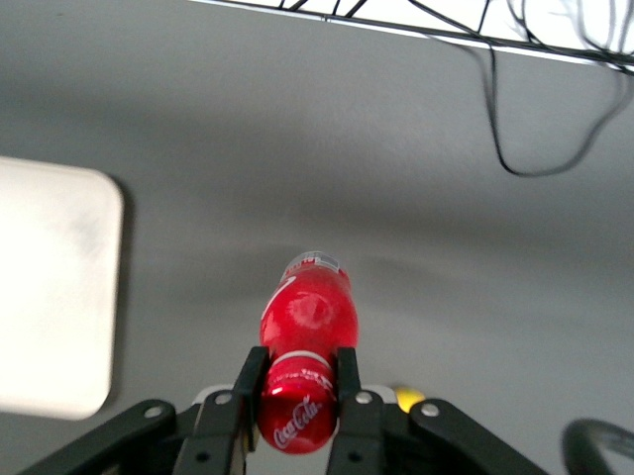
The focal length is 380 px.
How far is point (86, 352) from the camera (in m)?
0.415
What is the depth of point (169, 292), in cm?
40.9
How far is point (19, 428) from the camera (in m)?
0.428
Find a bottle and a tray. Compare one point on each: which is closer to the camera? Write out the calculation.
Bottle: at (304, 327), depth ≈ 15.3 cm
Tray: at (55, 287), depth ≈ 40.5 cm
Compare the depths: 15.3 < 40.5
Closer to the camera: bottle
